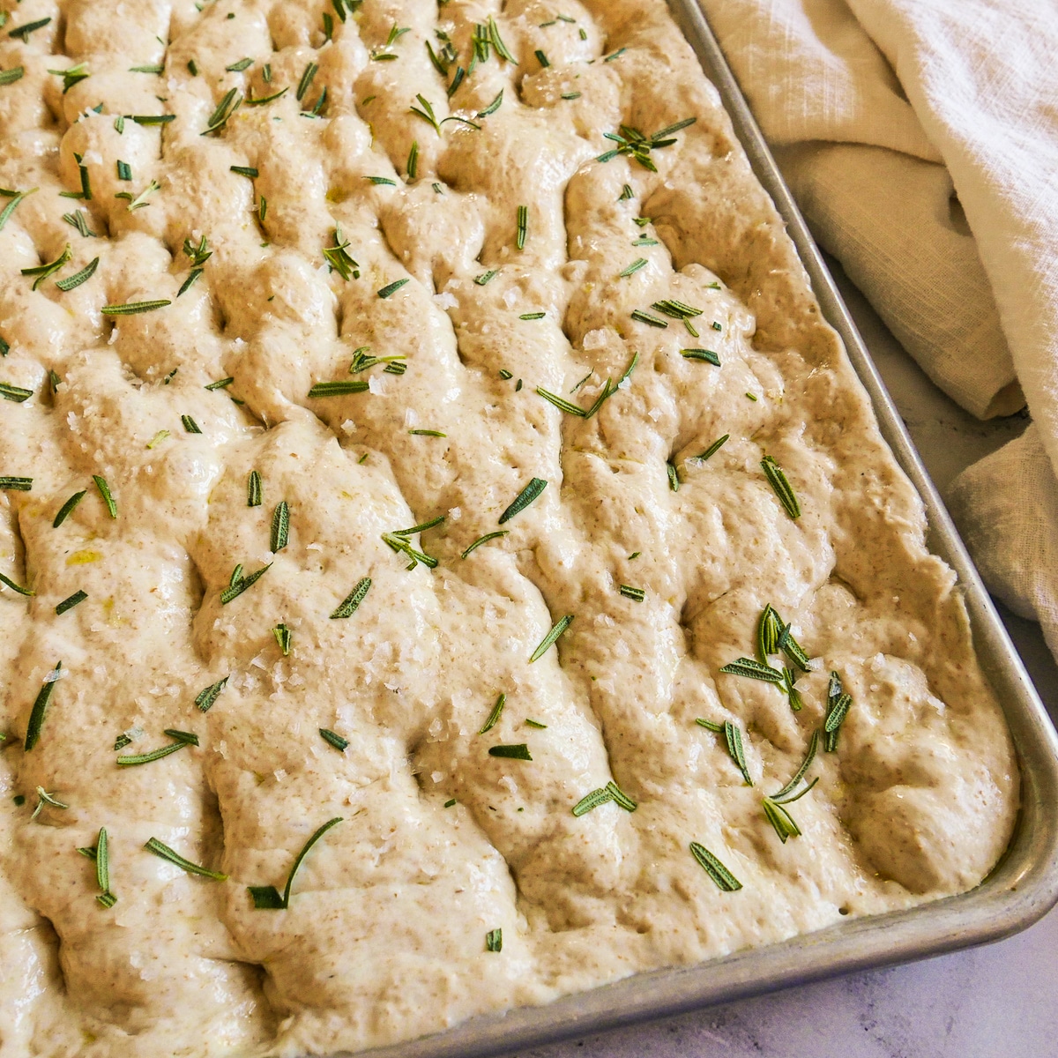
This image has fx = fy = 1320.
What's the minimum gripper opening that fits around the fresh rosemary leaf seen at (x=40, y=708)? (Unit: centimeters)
0.3 centimeters
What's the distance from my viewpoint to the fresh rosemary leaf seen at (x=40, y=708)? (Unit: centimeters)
29.1 centimeters
